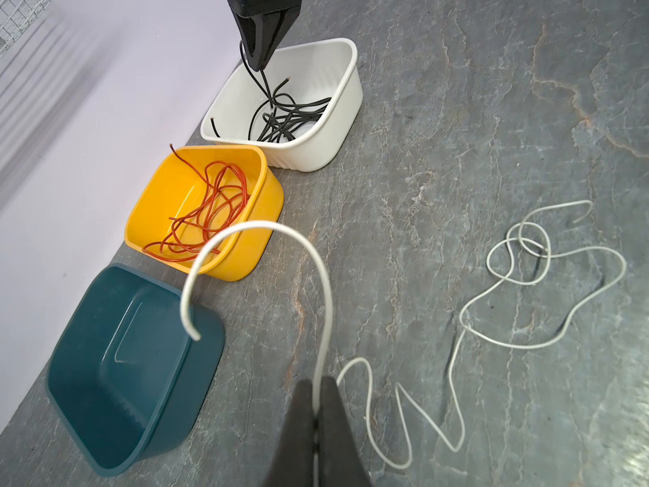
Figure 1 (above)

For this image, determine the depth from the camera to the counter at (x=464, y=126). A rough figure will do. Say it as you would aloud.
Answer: two hundred ninety-seven millimetres
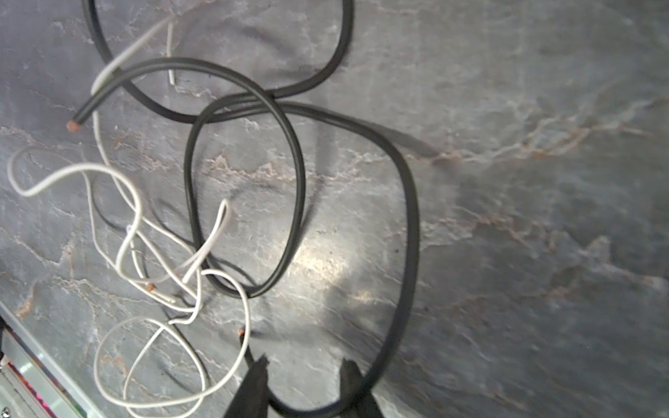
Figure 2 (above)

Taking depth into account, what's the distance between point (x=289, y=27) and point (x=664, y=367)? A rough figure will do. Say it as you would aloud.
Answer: one hundred forty millimetres
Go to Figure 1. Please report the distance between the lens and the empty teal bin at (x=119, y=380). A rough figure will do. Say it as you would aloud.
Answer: three hundred sixty-six millimetres
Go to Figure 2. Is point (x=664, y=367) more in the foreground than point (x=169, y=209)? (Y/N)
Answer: Y
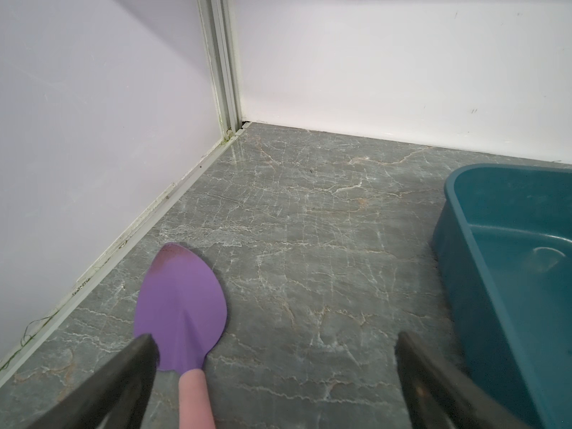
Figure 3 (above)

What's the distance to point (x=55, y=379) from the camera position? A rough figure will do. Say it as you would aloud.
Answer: one hundred sixty-eight millimetres
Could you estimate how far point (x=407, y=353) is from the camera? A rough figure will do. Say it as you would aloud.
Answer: ninety-one millimetres
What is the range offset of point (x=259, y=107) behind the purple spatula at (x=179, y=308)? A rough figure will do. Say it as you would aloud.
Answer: two hundred seventy-four millimetres
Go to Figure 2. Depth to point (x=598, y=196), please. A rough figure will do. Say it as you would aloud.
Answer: eighty-six millimetres
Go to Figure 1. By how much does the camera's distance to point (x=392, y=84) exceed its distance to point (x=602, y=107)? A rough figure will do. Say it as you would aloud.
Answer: one hundred twenty-one millimetres
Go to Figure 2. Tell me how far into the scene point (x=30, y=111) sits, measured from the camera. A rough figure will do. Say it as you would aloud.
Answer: one hundred seventy-three millimetres
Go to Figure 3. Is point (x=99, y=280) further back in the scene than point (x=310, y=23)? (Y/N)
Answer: N
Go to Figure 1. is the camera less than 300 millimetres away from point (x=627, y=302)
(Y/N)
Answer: Y
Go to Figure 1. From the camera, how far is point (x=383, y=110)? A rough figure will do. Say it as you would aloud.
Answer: three hundred fifty-seven millimetres
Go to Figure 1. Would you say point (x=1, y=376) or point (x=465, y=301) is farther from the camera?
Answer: point (x=1, y=376)
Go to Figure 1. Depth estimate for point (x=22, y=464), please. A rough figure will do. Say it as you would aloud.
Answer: three hundred ninety millimetres
